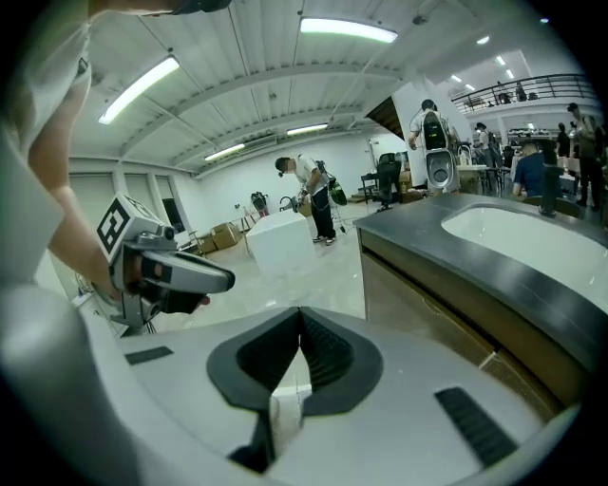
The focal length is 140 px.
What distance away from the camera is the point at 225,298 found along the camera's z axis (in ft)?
5.032

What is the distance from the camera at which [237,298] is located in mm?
1484

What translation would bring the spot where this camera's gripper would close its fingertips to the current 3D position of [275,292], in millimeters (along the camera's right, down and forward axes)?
(-262, 519, 1319)

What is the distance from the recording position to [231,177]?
4.234 metres

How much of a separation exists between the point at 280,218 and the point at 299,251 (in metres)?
0.647

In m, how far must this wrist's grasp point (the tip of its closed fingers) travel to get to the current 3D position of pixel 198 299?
0.142

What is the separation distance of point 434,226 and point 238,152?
502.7 cm

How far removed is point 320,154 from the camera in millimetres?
4365

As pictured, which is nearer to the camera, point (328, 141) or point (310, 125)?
point (310, 125)

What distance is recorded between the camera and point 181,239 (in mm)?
2076

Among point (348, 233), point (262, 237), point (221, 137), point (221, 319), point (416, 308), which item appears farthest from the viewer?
point (221, 137)

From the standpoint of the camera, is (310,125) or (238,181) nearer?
(310,125)

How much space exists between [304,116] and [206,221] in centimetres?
446.2

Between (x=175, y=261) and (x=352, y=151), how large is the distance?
5.620 meters

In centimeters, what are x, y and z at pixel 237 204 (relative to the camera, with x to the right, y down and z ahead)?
(-213.5, -112.2, 450.3)

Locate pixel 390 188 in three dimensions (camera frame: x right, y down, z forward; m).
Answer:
(1.530, -0.853, 2.159)

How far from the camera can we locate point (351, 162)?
14.865 ft

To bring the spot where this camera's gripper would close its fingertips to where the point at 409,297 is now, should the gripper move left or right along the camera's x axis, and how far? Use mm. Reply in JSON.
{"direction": "right", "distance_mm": 229}

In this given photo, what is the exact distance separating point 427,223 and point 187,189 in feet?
17.710

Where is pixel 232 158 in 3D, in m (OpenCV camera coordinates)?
(-2.234, -2.546, 4.008)

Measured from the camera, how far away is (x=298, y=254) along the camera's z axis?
5.863 feet

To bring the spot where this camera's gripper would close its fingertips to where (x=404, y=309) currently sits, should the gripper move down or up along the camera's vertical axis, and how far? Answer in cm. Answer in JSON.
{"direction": "down", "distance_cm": 11.1}

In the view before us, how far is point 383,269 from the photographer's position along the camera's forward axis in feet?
1.062

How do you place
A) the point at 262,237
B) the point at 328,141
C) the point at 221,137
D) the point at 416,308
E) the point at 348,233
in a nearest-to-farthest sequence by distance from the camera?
the point at 416,308
the point at 262,237
the point at 348,233
the point at 221,137
the point at 328,141

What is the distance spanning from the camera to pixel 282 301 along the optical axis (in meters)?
1.281

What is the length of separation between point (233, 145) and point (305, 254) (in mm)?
3657

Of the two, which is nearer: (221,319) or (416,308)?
(416,308)
